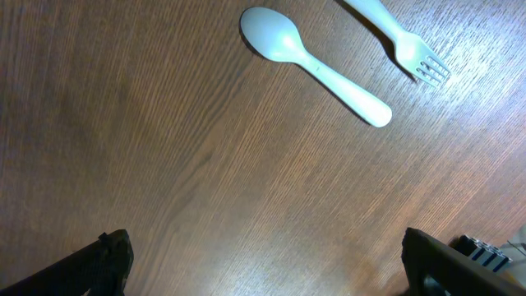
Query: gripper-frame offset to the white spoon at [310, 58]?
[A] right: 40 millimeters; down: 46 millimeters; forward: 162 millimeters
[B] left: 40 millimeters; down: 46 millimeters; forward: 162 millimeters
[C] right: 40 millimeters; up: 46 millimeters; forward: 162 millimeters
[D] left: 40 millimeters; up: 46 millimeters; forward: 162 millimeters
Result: [C] right: 40 millimeters; up: 46 millimeters; forward: 162 millimeters
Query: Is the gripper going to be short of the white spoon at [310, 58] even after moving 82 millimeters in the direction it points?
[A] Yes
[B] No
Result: [A] Yes
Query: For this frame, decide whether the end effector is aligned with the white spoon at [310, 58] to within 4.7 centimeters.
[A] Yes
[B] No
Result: [B] No
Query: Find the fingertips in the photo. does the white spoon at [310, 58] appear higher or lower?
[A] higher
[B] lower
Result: [A] higher
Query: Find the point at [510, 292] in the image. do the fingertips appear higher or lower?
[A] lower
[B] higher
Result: [B] higher
